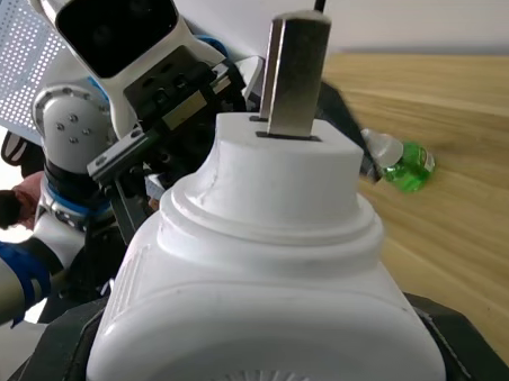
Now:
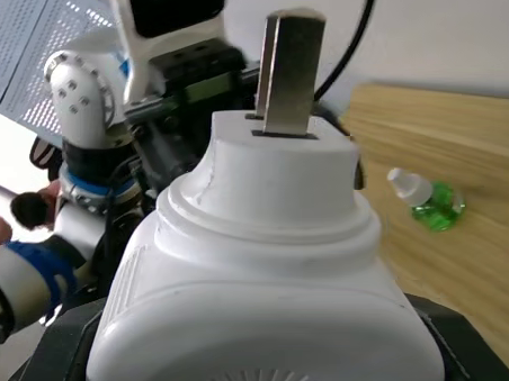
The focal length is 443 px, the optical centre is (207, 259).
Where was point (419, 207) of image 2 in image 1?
[390, 168]
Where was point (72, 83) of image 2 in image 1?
moved
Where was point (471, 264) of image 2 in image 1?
[444, 221]
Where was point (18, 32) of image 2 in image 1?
out of view
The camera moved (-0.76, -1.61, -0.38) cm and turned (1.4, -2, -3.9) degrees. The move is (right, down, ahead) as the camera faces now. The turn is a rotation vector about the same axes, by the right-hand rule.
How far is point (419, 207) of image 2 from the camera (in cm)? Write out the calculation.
Match in image 1: (390, 168)
Lens distortion: small
Corrected for the turn = (390, 168) rotated by (-1.4, 2, 3.9) degrees = (413, 191)
Shift in y = 191 - 207 = -16 px
Pixels from centre = 191 - 259 = -68 px
Depth = (focal length × move down - pixels from centre × move ahead) / shift = (443 × (-1.61) - (-68) × (-0.38)) / (-16) = (-713.23 - 25.84) / (-16) = -739.07 / (-16) = 46.2 cm
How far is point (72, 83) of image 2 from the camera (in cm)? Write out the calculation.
Match in image 1: it moved, so can't triangulate
Estimated depth ≈ 28.1 cm
